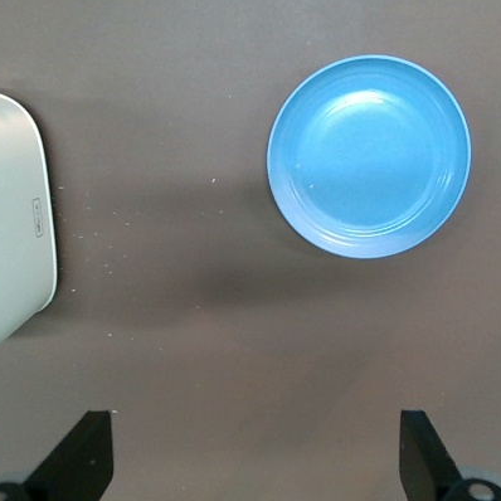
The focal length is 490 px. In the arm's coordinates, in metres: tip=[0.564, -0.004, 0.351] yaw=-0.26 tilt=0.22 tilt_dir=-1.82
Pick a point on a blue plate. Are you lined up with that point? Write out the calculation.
Blue plate: pixel (369, 152)
Going straight down, the gripper lands at: (276, 193)
Error right in the image ≈ 0.094 m
Error up in the image ≈ 0.036 m
Image right, in the arm's axes = (cos(yaw), sin(yaw)) = (cos(-0.26), sin(-0.26)) = (0.966, -0.257)
Image up, in the arm's axes = (-sin(yaw), cos(yaw)) = (0.257, 0.966)
Move = error right × image right + error up × image up = 0.094 × (0.966, -0.257) + 0.036 × (0.257, 0.966) = (0.100, 0.011) m
Target = tip + move = (0.564, -0.004) + (0.100, 0.011) = (0.664, 0.007) m
Distance to move = √(0.100² + 0.011²) = 0.101 m
Lined up (within 0.02 m)? 0.101 ≥ 0.02, so no
